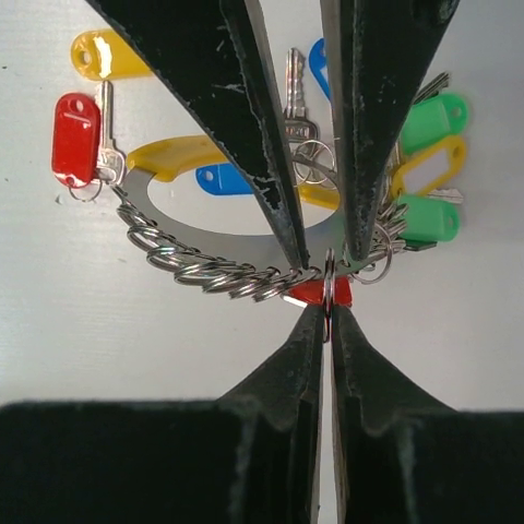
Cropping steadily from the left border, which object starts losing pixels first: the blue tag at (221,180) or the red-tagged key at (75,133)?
The red-tagged key.
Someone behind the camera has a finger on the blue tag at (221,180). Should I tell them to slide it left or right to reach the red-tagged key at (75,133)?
Left.
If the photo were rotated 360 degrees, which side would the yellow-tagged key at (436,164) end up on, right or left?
Right.
